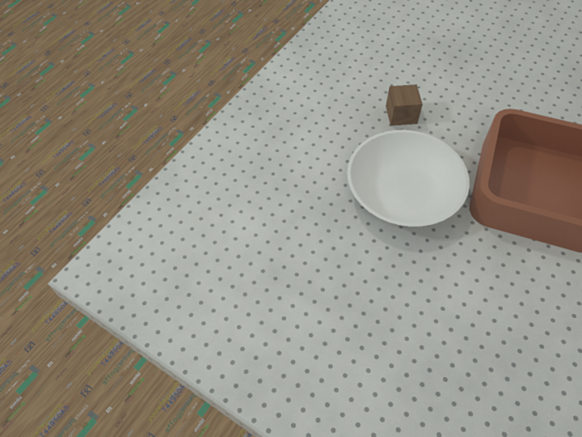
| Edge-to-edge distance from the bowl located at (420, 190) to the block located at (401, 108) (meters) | 0.029m |
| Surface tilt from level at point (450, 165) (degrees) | 51° |
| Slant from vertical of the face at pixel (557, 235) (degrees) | 0° |
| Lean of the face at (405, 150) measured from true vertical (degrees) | 48° |
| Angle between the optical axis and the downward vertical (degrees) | 33° |
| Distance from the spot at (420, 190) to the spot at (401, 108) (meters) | 0.091m |
